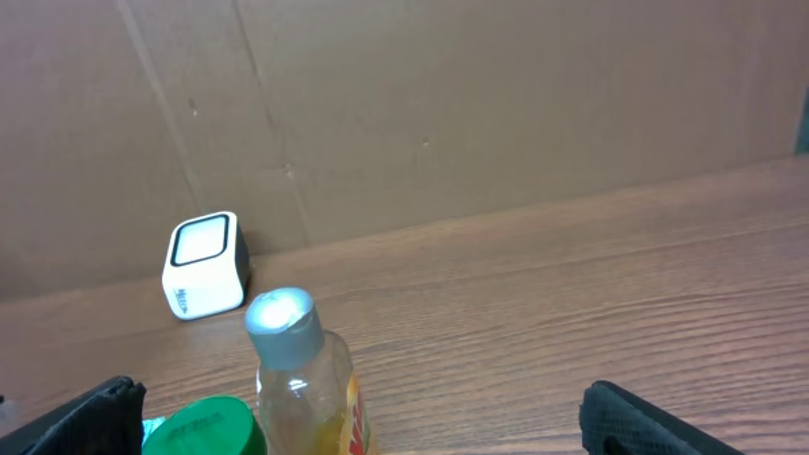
Need depth of the green-lidded jar at 204,450 from the camera.
Answer: about 0.233 metres
The green-lidded jar at 204,450: does the gripper go up or down in its camera picture to point straight at it?
Answer: down
Would moving the gripper 0.1 metres in its pointing direction leave it still before the silver cap at 282,322?
Answer: no
What's the forward offset of the yellow bottle at 309,396 from the fingertips along the tool axis?
Answer: about 0.075 metres
